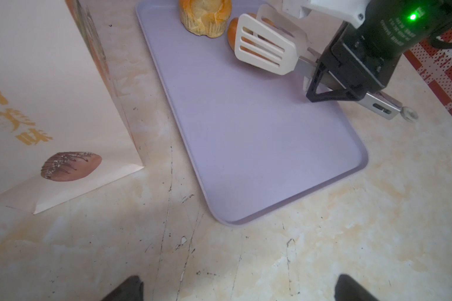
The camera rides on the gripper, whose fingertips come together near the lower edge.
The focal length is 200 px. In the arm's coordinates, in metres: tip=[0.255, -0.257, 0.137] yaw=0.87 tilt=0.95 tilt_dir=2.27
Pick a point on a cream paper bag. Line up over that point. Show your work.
Cream paper bag: pixel (43, 144)
Spot straight below the gripper: (208, 285)
Gap right in the picture: about -0.132 m
Gap up in the picture: about 0.087 m
Picture right, in the arm's axes = (cos(yaw), sin(yaw)) = (cos(0.87), sin(0.87)) = (0.645, 0.764)
Picture up, in the arm's axes = (-sin(yaw), cos(yaw)) = (-0.764, 0.645)
Move = gap right * picture right + gap up * picture up = -0.132 * (0.645, 0.764) + 0.087 * (-0.764, 0.645) = (-0.152, -0.045) m
Target = tip + move = (0.255, -0.257) + (-0.152, -0.045) = (0.103, -0.302) m
Distance to move = sqrt((-0.152)^2 + (-0.045)^2) = 0.159 m
Lined up already (within 0.02 m)? 0.159 >= 0.02, so no
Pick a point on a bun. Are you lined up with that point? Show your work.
Bun: pixel (203, 15)
Spot straight below the gripper: (208, 285)
Gap right in the picture: about -0.034 m
Gap up in the picture: about 0.352 m
Picture right, in the arm's axes = (cos(yaw), sin(yaw)) = (cos(0.87), sin(0.87)) = (0.645, 0.764)
Picture up, in the arm's axes = (-sin(yaw), cos(yaw)) = (-0.764, 0.645)
Move = gap right * picture right + gap up * picture up = -0.034 * (0.645, 0.764) + 0.352 * (-0.764, 0.645) = (-0.291, 0.201) m
Target = tip + move = (0.255, -0.257) + (-0.291, 0.201) = (-0.036, -0.056) m
Distance to move = sqrt((-0.291)^2 + 0.201^2) = 0.354 m
Lined up (within 0.02 m)? 0.354 >= 0.02, so no
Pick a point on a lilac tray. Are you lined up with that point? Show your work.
Lilac tray: pixel (272, 146)
Spot straight below the gripper: (208, 285)
Gap right in the picture: about 0.081 m
Gap up in the picture: about 0.166 m
Picture right, in the arm's axes = (cos(yaw), sin(yaw)) = (cos(0.87), sin(0.87)) = (0.645, 0.764)
Picture up, in the arm's axes = (-sin(yaw), cos(yaw)) = (-0.764, 0.645)
Move = gap right * picture right + gap up * picture up = 0.081 * (0.645, 0.764) + 0.166 * (-0.764, 0.645) = (-0.075, 0.169) m
Target = tip + move = (0.255, -0.257) + (-0.075, 0.169) = (0.180, -0.088) m
Distance to move = sqrt((-0.075)^2 + 0.169^2) = 0.185 m
Lined up (within 0.02 m)? 0.185 >= 0.02, so no
